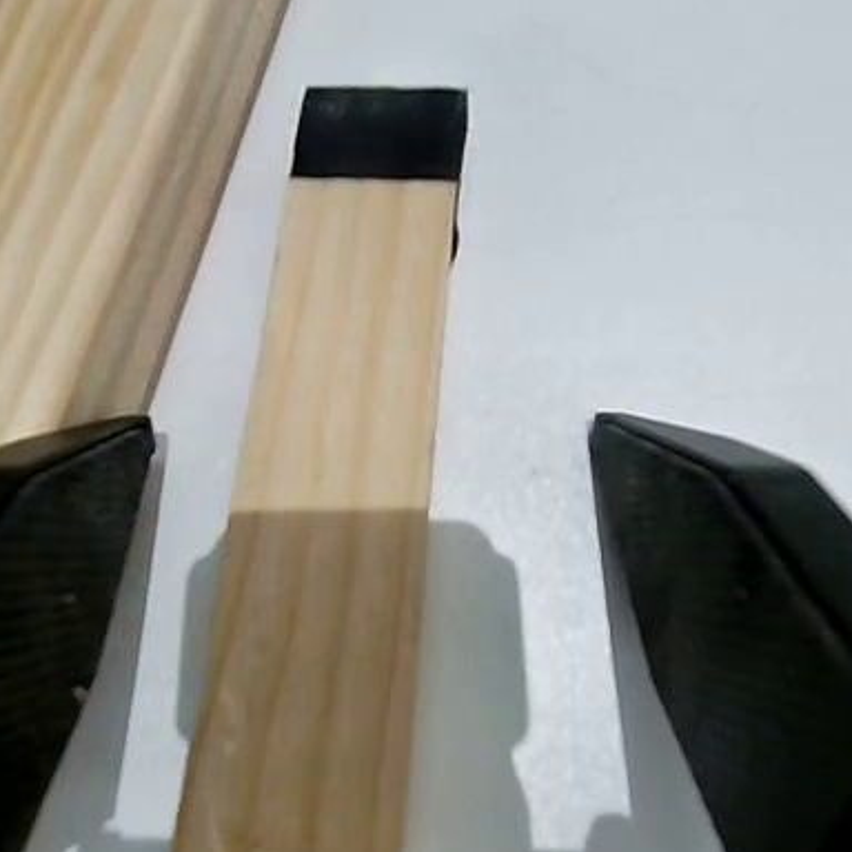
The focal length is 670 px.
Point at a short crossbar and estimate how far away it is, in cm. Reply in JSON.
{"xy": [340, 351], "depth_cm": 9.9}
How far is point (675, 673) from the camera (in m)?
0.075
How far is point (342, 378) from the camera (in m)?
0.097
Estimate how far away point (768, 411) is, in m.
0.098
